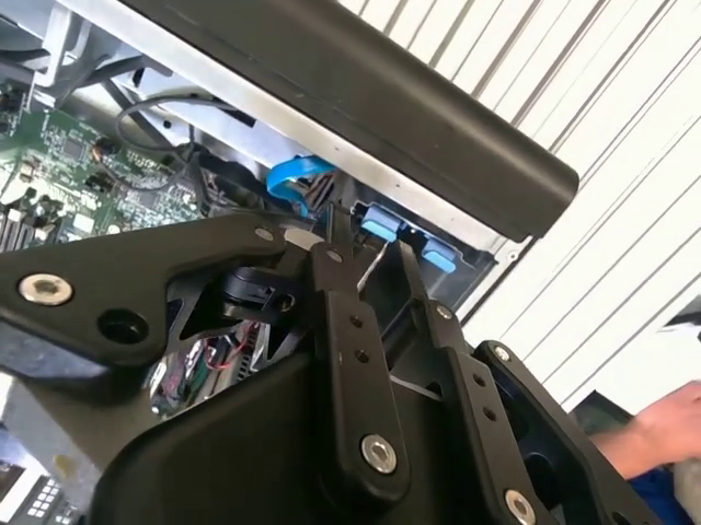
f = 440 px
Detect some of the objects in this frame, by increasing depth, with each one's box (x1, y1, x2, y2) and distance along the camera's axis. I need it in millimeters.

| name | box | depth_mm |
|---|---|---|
| blue ribbon cable | [266, 156, 335, 218] | 182 |
| black cable | [81, 56, 147, 88] | 199 |
| black cable | [116, 95, 232, 152] | 221 |
| black cable | [187, 154, 209, 215] | 314 |
| green circuit board | [0, 104, 200, 242] | 317 |
| black cable | [97, 158, 188, 192] | 318 |
| black cable | [200, 154, 292, 212] | 320 |

